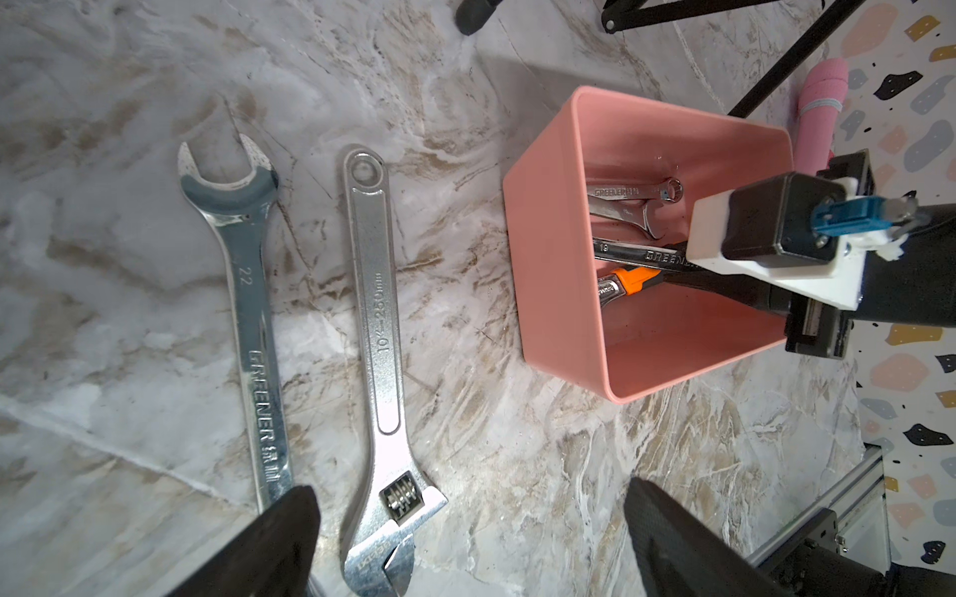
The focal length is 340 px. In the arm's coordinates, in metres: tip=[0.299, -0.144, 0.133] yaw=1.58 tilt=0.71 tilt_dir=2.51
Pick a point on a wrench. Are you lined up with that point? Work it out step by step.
Wrench: at (403, 500)
Where the gripper would land, going straight down: (385, 417)
Offset right in the picture ≈ 0.011 m
Offset up in the picture ≈ -0.045 m
Picture right, in the arm's axes = (cos(yaw), sin(yaw)) = (cos(1.58), sin(1.58)) = (-0.009, 1.000)
Picture up, in the arm's axes = (-sin(yaw), cos(yaw)) = (-1.000, -0.009)
Move = offset right × picture right + offset up × picture up = 0.011 × (-0.009, 1.000) + (-0.045) × (-1.000, -0.009) = (0.045, 0.011) m
New position = tip + move = (0.299, -0.144) + (0.045, 0.011) = (0.344, -0.133) m
Distance to move = √(0.045² + 0.011²) = 0.046 m
Lined up (within 0.02 m)? 0.046 ≥ 0.02, so no
